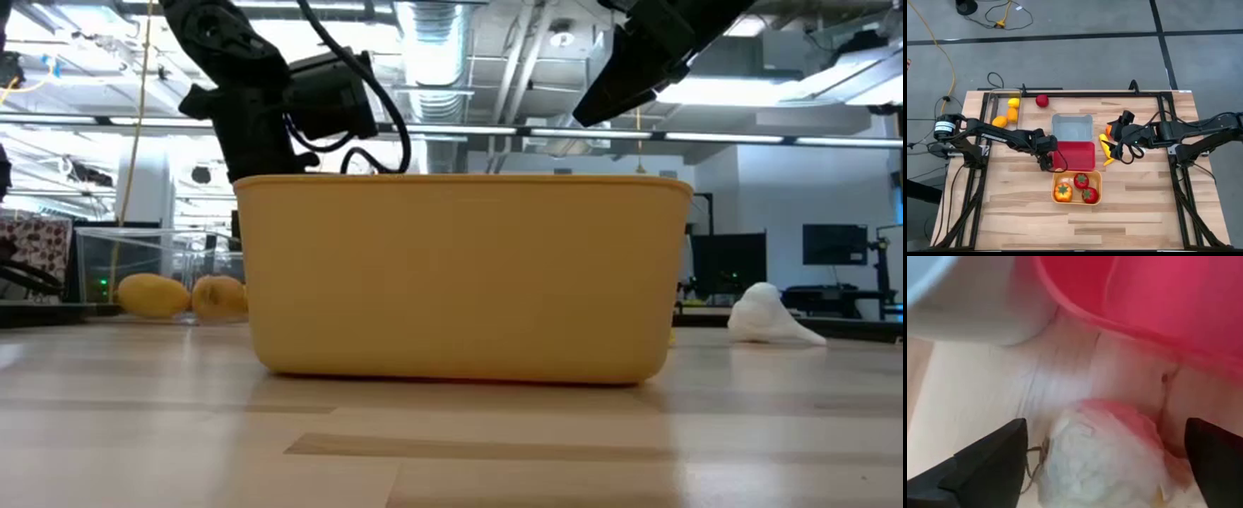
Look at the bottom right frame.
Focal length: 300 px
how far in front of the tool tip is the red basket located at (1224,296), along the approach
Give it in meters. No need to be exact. To be level with the red basket located at (1224,296), the gripper must still advance 0.02 meters.
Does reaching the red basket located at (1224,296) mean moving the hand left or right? Aligning the TCP with the red basket located at (1224,296) requires a shift to the right.
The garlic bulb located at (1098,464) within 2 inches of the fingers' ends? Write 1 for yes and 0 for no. 1
